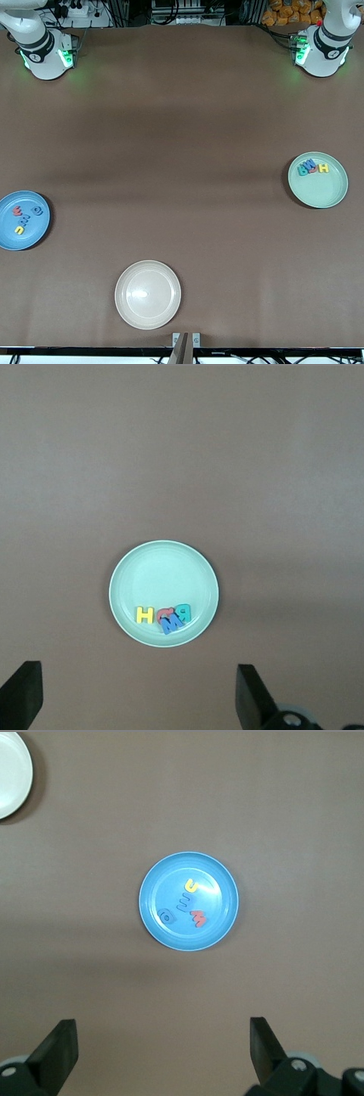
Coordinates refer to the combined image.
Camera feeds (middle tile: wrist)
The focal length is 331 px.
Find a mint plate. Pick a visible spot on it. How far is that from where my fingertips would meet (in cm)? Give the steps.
Where the fingertips would meet: pixel (140, 680), depth ≈ 16.4 cm
Mint plate: pixel (158, 570), depth ≈ 61.7 cm
Forward = object depth − fingertip depth = 61.7 − 16.4 = 45.3 cm
Right of the fingertips ≈ 0.6 cm
Down from the fingertips ≈ -3.5 cm
Distance = √(forward² + right² + down²) = √(45.3² + 0.6² + (-3.5)²) = 45.4 cm
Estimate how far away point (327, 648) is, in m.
0.64
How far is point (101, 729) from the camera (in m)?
0.66
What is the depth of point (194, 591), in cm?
62.2
